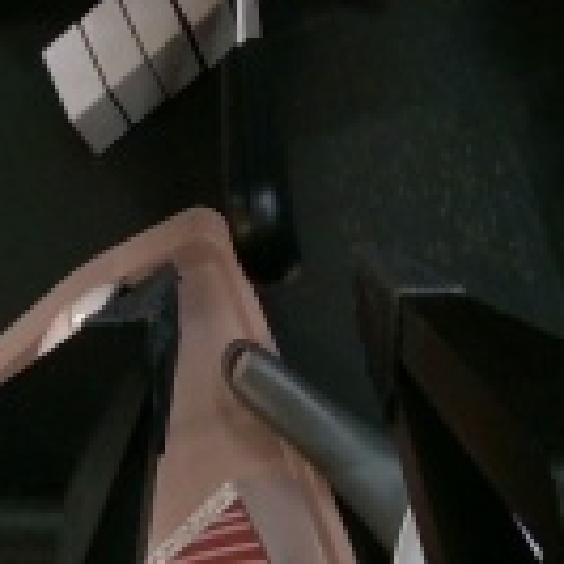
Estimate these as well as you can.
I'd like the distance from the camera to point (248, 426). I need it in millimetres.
That's 303 millimetres.
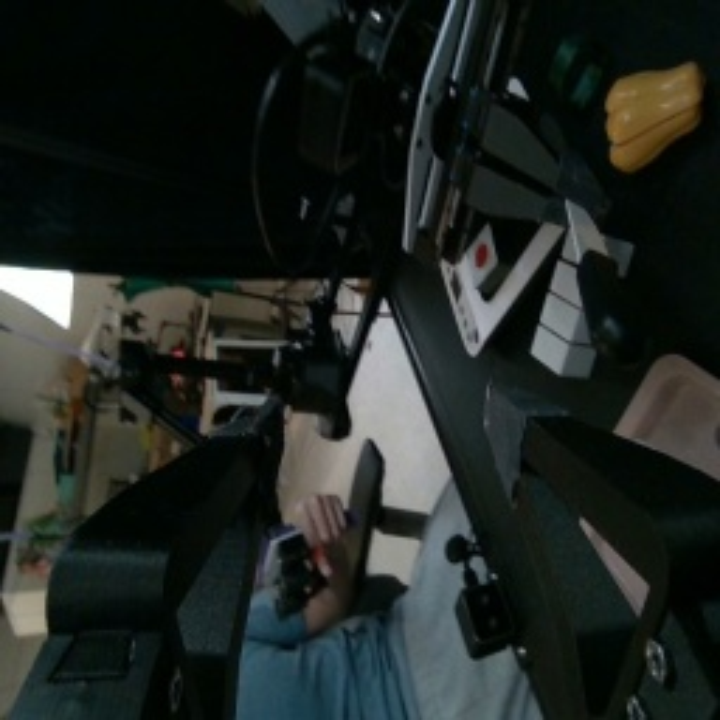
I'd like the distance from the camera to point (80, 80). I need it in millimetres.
That's 629 millimetres.
